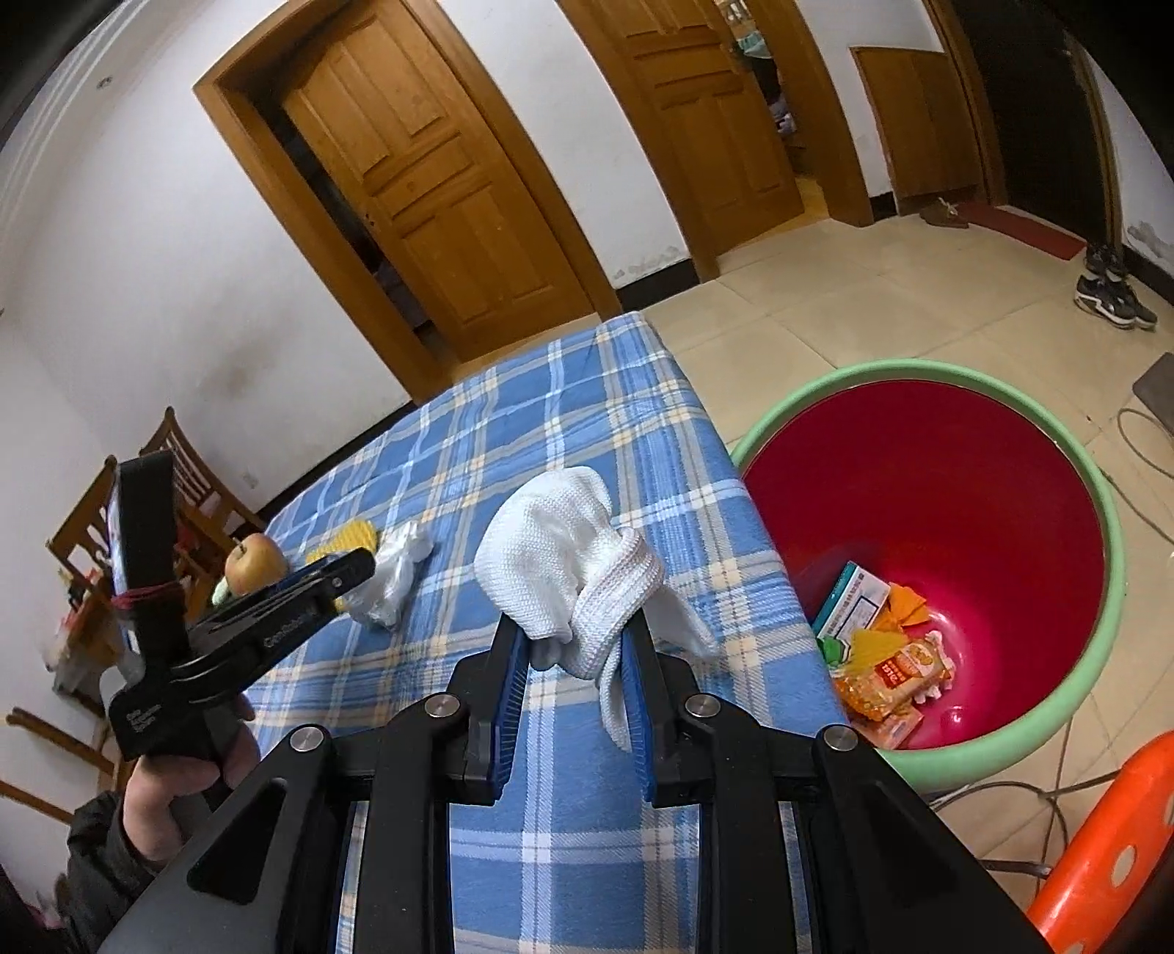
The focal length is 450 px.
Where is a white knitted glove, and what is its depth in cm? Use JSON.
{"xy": [565, 565], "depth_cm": 11.4}
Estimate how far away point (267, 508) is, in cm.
217.8
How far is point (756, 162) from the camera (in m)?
1.619
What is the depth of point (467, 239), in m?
1.737
